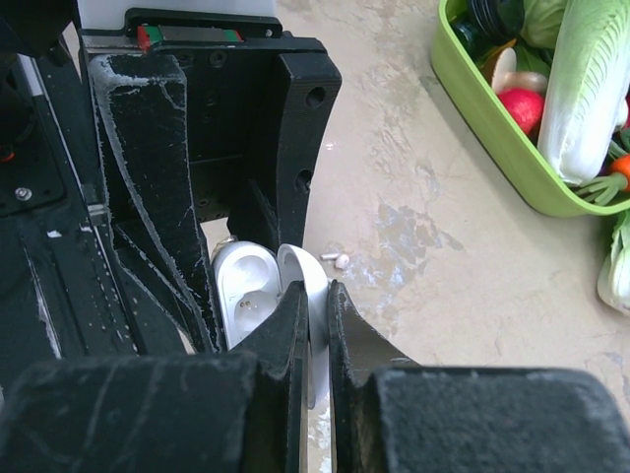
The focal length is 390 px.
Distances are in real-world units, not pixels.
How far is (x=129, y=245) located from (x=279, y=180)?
0.071 metres

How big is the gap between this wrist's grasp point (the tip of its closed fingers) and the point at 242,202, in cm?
5.1

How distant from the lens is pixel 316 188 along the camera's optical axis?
461 mm

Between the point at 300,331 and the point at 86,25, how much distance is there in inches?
4.02

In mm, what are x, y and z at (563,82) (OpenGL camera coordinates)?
(272, 181, -432)

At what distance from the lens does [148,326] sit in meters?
0.381

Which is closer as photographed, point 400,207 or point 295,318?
point 295,318

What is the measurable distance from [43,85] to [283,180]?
0.437 m

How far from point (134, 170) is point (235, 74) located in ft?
0.145

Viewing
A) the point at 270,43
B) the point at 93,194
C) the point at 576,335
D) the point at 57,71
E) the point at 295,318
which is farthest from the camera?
the point at 576,335

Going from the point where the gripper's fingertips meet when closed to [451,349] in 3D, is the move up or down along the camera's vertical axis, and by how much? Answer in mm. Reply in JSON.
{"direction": "down", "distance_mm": 102}

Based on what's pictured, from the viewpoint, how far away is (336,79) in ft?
0.428

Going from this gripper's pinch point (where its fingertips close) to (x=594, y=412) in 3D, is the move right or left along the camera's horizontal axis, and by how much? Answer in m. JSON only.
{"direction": "right", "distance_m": 0.024}

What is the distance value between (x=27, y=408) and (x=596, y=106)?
525 millimetres

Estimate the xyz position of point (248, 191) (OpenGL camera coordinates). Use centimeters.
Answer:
(-3.0, 2.1, -15.9)

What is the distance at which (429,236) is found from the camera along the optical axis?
471 millimetres

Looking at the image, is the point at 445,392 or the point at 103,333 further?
the point at 103,333

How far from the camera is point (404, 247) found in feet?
1.511

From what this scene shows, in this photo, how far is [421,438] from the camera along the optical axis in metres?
0.030

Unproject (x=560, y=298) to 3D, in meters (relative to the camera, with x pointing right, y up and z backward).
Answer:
(0.299, -0.070, -0.482)

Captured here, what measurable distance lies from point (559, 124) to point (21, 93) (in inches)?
23.41

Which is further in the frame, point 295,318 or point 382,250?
point 382,250

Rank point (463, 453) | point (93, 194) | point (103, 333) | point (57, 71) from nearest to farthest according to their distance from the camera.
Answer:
point (463, 453) < point (103, 333) < point (93, 194) < point (57, 71)

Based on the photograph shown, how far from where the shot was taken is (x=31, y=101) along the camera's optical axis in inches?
16.35

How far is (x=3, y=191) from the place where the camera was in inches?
14.95

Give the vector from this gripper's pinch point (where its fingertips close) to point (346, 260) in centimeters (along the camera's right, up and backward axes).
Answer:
(2.8, -0.2, -28.3)

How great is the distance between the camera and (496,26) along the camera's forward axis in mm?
486
